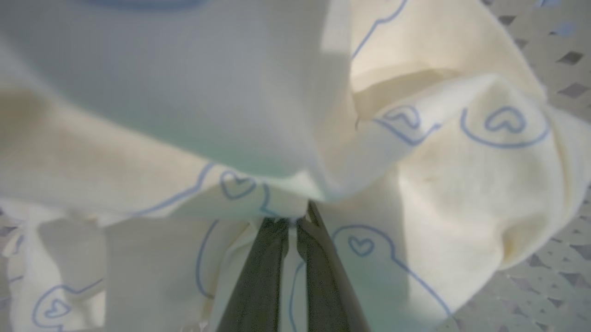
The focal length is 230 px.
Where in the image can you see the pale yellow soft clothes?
(461, 184)

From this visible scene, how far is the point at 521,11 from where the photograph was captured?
0.13 meters
